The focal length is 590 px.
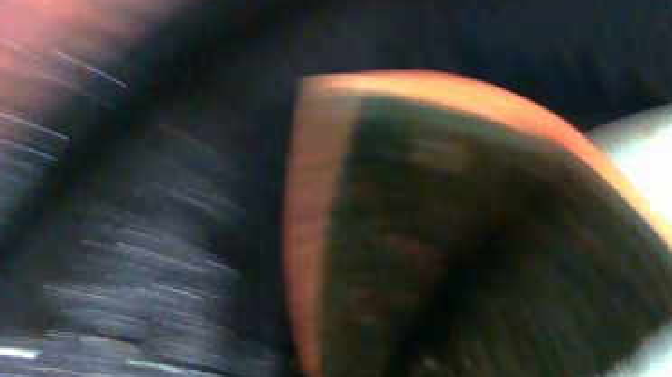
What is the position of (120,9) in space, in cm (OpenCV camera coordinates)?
(-4.7, -3.9, 13.0)

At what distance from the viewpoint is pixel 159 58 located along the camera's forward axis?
12.5 centimetres

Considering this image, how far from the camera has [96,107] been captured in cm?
12.6

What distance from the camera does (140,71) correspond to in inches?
4.95

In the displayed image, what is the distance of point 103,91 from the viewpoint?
0.415 ft

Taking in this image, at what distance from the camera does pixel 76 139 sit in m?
0.125

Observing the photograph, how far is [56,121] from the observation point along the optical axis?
0.127m

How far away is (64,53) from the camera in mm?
129

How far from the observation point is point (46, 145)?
126 millimetres

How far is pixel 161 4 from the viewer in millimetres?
129
